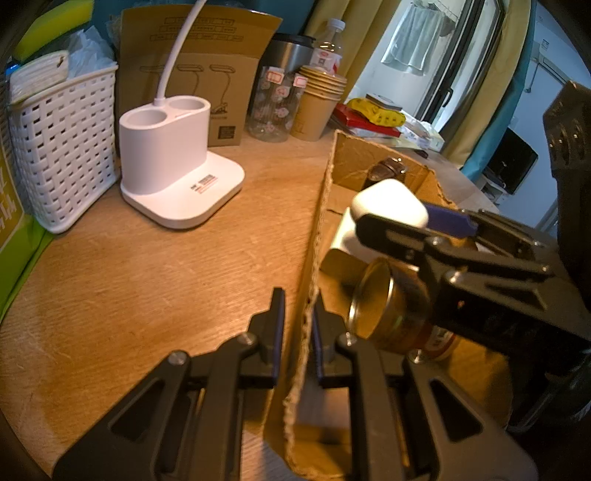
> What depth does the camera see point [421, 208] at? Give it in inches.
5.0 inches or so.
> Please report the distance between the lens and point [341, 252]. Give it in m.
Looks like 0.150 meters.
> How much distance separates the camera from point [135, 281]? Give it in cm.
It's about 12.2 centimeters away.
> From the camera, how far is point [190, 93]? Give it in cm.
18.9 centimeters or so.
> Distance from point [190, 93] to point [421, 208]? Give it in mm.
Somewhere around 245 millimeters.
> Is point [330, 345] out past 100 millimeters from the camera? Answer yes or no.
No.
